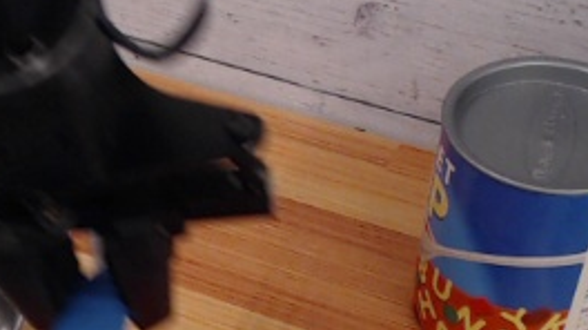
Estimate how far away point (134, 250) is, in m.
0.337
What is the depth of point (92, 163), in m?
0.315
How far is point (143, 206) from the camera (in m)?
0.330
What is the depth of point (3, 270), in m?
0.348
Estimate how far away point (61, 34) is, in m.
0.283
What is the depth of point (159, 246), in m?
0.335
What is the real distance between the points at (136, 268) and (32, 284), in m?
0.029
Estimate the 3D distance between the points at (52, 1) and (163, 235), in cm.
7.3
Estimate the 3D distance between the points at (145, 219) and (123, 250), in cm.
1.3
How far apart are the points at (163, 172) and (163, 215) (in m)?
0.012
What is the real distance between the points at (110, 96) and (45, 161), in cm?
2.9
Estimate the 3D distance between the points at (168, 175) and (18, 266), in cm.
4.5
